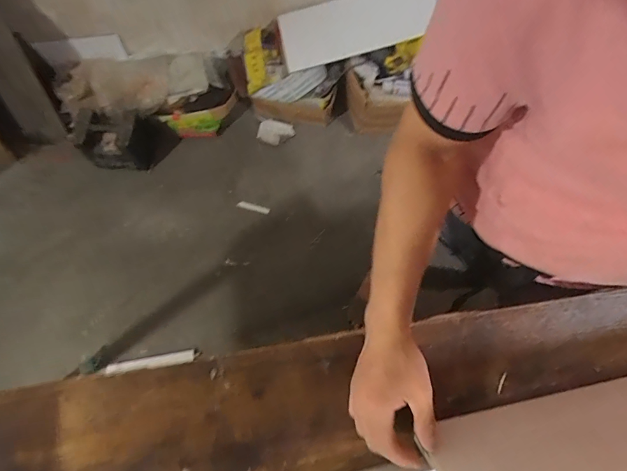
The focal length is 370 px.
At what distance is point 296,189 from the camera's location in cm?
145.4

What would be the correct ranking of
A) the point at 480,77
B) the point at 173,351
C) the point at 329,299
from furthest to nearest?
the point at 329,299
the point at 173,351
the point at 480,77

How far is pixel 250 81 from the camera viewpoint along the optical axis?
1.37m

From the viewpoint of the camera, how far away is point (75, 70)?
139.1cm

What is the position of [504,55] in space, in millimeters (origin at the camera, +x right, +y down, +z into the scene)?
(127, -120, 247)

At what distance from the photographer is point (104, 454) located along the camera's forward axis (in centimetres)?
42.3

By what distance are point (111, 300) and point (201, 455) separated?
0.98 metres

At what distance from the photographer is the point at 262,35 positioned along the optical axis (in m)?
1.36

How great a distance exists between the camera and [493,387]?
1.526 ft

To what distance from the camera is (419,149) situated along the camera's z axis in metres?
0.39

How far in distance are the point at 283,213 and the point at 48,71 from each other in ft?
2.84

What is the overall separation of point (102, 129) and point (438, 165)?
1232 millimetres

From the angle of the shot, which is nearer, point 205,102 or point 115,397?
point 115,397

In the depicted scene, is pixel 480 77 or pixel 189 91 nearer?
pixel 480 77

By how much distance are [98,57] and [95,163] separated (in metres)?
0.38

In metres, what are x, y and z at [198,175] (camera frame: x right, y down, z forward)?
(-0.494, -0.256, 1.591)

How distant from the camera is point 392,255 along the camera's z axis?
1.370 feet

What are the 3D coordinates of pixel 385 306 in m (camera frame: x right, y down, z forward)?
(0.081, 0.080, 0.420)

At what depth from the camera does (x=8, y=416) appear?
1.395 ft

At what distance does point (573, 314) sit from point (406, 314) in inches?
9.99

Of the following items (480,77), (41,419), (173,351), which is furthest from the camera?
(173,351)

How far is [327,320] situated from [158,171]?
2.925 feet

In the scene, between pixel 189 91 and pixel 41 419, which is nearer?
pixel 41 419
